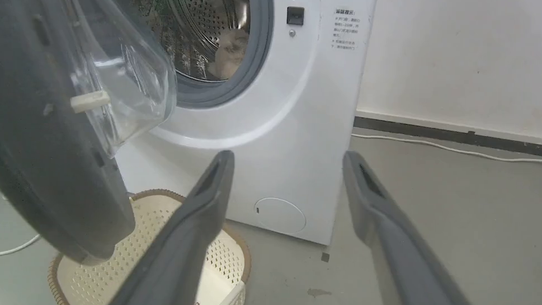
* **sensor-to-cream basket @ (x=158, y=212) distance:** 23.0 inches
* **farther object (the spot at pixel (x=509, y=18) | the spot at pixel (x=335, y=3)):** the spot at pixel (x=509, y=18)
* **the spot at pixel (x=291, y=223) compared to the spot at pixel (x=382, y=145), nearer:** the spot at pixel (x=291, y=223)
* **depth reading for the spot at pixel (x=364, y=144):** 36.6 inches
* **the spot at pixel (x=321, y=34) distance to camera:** 13.3 inches
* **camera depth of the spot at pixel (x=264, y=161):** 19.8 inches
